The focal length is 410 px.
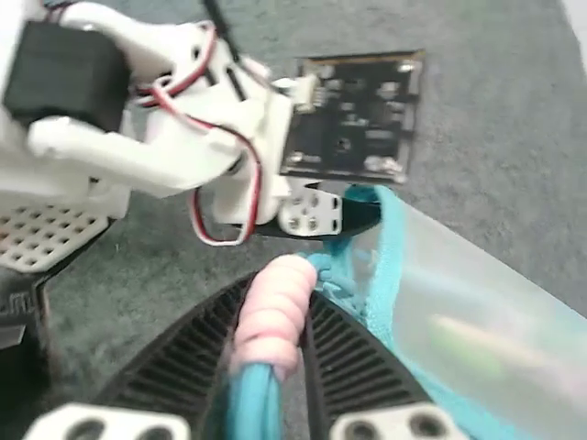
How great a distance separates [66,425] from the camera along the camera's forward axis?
0.070 metres

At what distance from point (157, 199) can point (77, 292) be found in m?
0.083

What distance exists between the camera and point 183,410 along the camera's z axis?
3.07 inches

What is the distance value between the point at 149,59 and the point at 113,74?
0.018 m

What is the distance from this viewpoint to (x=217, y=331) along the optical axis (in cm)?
10.4

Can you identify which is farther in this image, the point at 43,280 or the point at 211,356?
the point at 43,280

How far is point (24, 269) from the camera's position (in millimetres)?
269

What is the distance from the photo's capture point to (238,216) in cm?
18.9

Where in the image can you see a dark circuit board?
[353, 115]

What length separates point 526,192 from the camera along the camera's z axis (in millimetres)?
420

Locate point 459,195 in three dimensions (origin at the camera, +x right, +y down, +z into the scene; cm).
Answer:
(14.9, -2.3, 39.2)

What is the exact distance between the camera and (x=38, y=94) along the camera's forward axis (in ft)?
0.439

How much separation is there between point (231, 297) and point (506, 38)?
1.553ft

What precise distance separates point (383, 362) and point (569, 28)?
56.6 centimetres

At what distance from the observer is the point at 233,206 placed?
0.625 feet

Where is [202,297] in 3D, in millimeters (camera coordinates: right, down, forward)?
(-73, 56, 302)

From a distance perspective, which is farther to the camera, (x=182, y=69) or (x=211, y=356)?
(x=182, y=69)

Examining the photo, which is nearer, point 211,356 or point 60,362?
point 211,356
